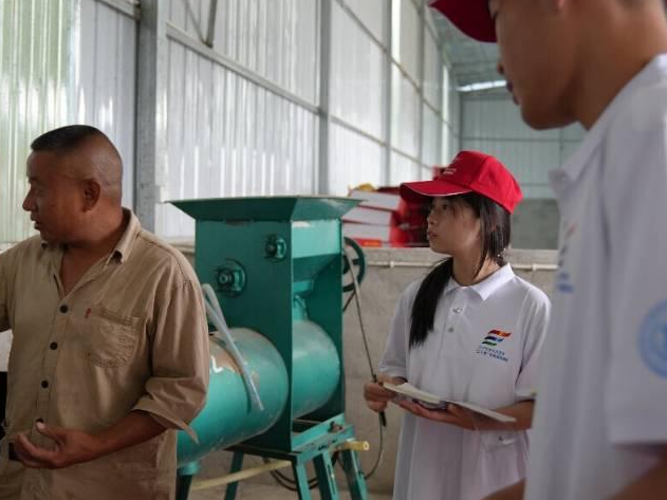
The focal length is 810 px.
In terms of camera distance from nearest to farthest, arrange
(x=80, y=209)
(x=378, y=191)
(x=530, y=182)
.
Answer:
(x=80, y=209), (x=378, y=191), (x=530, y=182)

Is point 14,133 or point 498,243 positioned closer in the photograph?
point 498,243

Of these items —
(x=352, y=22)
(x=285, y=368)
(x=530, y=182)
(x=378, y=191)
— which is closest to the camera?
(x=285, y=368)

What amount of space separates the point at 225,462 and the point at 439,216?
2.77 meters

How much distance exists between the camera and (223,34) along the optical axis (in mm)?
6321

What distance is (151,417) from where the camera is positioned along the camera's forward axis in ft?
6.68

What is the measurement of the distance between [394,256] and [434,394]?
7.87 ft

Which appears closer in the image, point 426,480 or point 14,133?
point 426,480

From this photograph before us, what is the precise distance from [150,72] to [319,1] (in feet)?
14.8

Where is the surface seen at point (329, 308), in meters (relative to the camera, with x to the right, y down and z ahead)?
(-0.02, 0.27, 3.76)

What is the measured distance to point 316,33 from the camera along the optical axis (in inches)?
353

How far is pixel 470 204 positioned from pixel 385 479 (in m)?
2.70

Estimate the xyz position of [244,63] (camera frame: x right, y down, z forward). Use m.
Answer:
(-0.76, -1.59, 6.84)

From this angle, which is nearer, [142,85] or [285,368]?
[285,368]

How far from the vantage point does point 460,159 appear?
259 centimetres

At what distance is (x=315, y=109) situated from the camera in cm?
907

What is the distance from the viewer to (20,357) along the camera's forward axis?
7.06 ft

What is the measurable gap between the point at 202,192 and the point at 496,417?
170 inches

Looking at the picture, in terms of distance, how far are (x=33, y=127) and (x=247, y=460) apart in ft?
7.50

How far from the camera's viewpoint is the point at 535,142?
79.7 feet

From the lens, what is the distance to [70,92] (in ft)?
14.1

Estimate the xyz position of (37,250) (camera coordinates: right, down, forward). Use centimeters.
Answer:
(-82, 0, 226)

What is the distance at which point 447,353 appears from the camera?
2.47 metres
